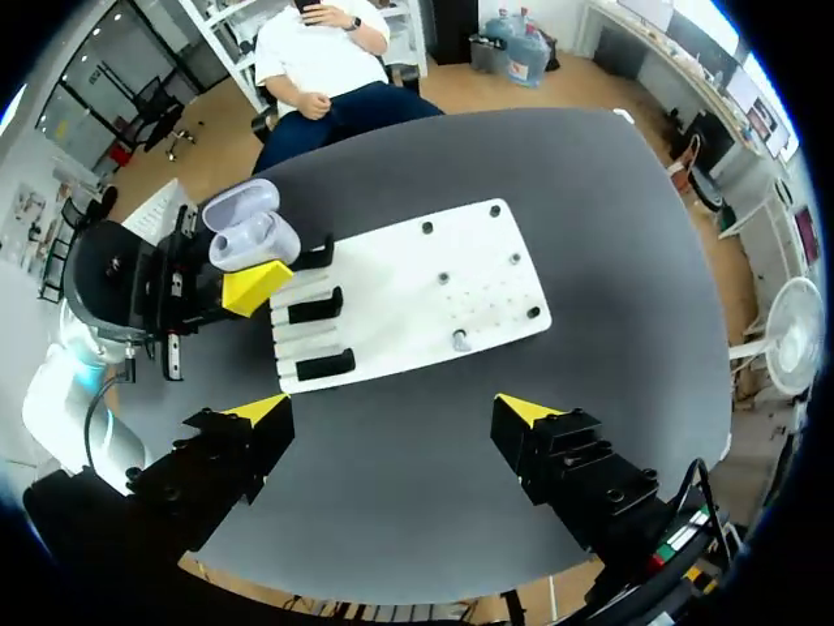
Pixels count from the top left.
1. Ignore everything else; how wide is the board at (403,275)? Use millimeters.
157 millimeters
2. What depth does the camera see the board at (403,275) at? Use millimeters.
289 millimeters
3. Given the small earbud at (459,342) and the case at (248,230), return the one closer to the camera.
the case
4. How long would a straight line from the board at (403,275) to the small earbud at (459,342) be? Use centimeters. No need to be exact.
10 centimeters
